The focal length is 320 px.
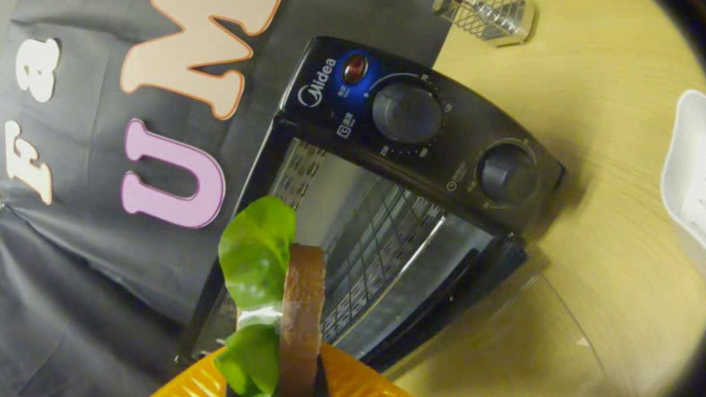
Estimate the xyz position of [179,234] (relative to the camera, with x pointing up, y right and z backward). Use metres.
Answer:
(-0.111, -0.479, -0.788)

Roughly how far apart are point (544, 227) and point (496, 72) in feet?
0.941

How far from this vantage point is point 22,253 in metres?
0.635

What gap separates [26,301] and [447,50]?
55.31 inches

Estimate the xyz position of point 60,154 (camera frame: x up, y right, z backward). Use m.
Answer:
(0.179, -0.854, -0.649)

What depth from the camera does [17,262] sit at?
60.4cm

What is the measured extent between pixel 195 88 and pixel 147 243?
0.557 metres

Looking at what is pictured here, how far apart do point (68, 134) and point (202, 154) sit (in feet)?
1.504

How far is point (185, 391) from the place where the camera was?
74 millimetres

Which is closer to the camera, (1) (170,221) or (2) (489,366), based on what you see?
(2) (489,366)

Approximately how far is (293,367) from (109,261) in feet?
3.485

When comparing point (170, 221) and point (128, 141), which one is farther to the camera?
point (170, 221)

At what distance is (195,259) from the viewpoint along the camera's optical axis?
82.7cm

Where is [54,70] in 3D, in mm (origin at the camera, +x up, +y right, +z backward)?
(453, -791, -525)

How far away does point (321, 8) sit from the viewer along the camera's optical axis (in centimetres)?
54.4

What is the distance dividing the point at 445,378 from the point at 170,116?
29.72 inches

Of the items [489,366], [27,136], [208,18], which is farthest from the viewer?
[27,136]

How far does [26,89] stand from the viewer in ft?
1.737

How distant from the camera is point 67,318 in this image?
23.55 inches

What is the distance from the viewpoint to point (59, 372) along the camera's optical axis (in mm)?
469

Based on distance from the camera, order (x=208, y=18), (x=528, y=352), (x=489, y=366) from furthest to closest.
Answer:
(x=208, y=18)
(x=489, y=366)
(x=528, y=352)

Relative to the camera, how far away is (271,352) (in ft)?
0.303

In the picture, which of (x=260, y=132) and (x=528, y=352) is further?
(x=260, y=132)
